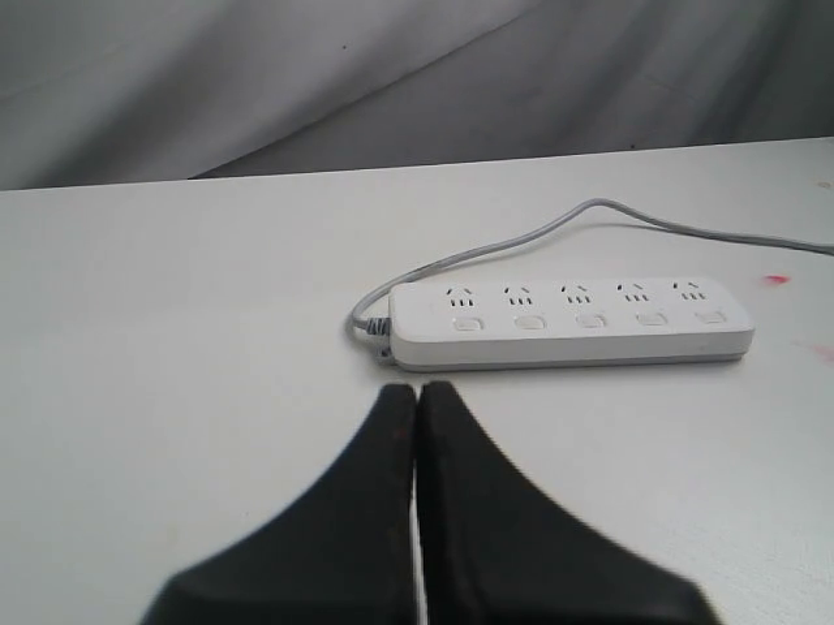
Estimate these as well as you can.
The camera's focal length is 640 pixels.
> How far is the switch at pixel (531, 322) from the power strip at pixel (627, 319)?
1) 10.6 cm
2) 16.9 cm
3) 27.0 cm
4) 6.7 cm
4
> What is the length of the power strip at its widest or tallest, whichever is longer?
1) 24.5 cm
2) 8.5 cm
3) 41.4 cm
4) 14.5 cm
1
